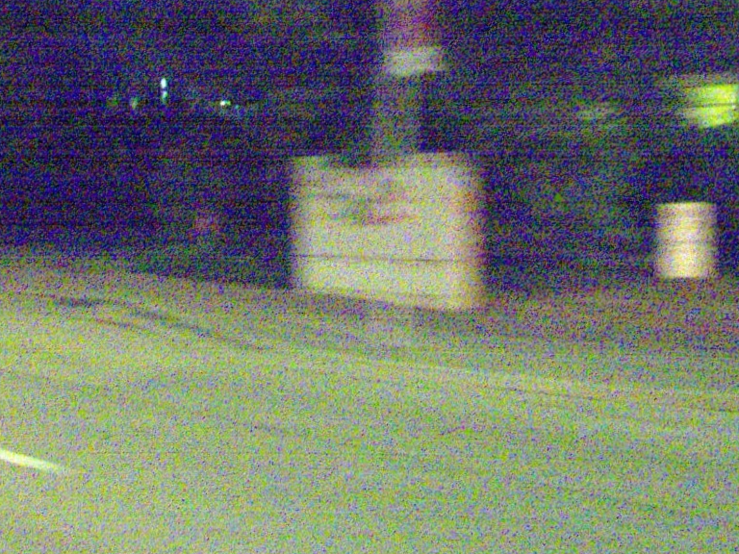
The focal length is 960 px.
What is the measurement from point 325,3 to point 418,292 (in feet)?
11.2

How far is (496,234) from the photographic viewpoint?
1203 cm

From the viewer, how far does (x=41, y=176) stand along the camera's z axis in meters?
26.7

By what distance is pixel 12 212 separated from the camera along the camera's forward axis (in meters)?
26.4

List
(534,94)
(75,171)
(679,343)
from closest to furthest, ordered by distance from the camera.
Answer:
(679,343) < (534,94) < (75,171)

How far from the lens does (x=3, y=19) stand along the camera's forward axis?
18825 mm

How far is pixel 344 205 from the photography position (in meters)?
11.8

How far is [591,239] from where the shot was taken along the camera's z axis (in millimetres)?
12499

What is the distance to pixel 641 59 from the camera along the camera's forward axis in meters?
12.3

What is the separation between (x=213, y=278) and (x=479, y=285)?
3.65m

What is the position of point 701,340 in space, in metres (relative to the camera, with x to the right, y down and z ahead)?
(3.10, 0.54, 10.18)

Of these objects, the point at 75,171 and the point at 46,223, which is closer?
the point at 46,223

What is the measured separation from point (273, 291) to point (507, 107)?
3.71 meters

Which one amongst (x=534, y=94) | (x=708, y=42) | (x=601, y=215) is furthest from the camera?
(x=601, y=215)

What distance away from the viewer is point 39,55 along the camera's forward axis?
19.7 metres

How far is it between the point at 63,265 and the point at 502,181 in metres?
7.67

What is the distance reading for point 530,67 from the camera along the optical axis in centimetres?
1142

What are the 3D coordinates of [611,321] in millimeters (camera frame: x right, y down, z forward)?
(2540, 430, 11305)

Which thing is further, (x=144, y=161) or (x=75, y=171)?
(x=75, y=171)

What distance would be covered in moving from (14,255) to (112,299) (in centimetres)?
689

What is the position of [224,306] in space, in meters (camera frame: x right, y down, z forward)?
(-1.64, 0.33, 10.88)

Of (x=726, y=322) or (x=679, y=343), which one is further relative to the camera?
(x=726, y=322)

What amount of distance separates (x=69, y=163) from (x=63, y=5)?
11608 millimetres
